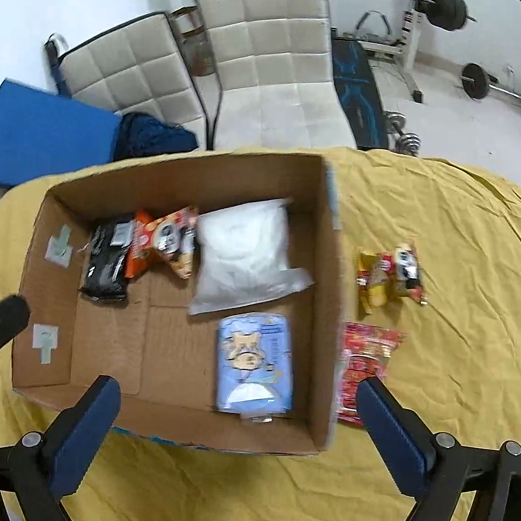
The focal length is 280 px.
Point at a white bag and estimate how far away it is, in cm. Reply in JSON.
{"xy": [245, 255], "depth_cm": 26.2}
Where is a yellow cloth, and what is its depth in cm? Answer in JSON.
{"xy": [469, 261], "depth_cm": 27.3}
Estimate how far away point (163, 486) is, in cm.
28.5
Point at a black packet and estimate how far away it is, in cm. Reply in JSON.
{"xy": [106, 261], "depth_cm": 32.8}
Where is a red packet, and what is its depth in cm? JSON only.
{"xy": [366, 361], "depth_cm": 26.2}
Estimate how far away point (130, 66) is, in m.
0.58
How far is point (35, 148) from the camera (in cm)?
50.8
